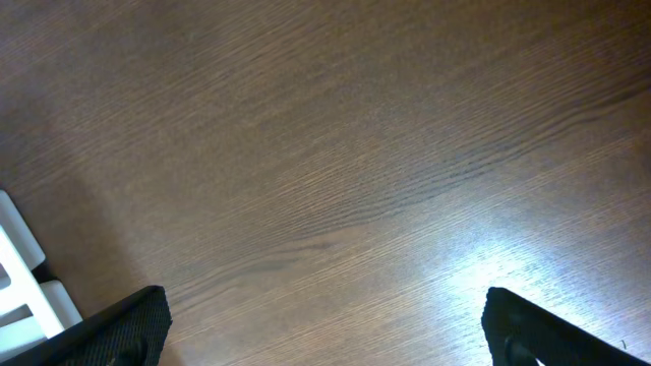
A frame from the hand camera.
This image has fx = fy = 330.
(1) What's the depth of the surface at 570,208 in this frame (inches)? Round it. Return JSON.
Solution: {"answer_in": 12}
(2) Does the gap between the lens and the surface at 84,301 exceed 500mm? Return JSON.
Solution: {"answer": false}
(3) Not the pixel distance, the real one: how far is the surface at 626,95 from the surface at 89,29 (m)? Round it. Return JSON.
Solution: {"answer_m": 0.48}
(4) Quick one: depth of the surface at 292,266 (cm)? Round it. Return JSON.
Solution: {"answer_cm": 32}
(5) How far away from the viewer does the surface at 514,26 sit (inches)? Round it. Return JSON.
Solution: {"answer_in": 11}
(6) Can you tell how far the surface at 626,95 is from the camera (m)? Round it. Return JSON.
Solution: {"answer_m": 0.29}
